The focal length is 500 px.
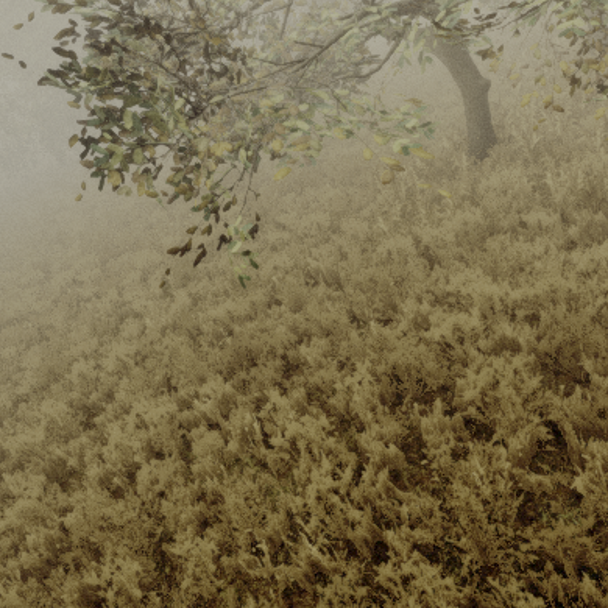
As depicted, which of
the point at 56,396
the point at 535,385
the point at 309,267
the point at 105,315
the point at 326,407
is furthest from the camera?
the point at 105,315

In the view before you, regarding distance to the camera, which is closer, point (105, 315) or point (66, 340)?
point (66, 340)

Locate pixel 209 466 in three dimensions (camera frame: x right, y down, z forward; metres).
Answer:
(-1.06, 1.75, 5.65)

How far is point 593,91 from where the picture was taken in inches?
228

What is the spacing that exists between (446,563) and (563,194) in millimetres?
5195

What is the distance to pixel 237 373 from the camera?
245 inches

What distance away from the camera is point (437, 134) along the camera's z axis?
12.0m

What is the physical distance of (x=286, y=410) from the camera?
5.68 metres

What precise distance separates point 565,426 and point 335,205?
609cm

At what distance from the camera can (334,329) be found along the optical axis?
6815 mm

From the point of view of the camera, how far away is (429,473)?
496cm

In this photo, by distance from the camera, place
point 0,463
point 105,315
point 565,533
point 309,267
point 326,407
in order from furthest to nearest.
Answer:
1. point 105,315
2. point 309,267
3. point 0,463
4. point 326,407
5. point 565,533

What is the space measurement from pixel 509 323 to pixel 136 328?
603cm

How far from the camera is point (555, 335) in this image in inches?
197

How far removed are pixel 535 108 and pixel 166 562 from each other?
10100 millimetres

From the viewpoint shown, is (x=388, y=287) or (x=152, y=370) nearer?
(x=388, y=287)

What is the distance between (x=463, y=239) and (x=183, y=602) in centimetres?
571

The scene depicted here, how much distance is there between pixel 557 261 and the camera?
6.36 meters

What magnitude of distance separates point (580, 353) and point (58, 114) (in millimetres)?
32311

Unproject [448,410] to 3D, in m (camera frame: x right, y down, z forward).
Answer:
(1.42, 1.04, 5.48)

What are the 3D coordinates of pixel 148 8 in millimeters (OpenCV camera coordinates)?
(-2442, -4665, 7114)

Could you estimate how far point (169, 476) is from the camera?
5957 mm

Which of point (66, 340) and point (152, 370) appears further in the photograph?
point (66, 340)
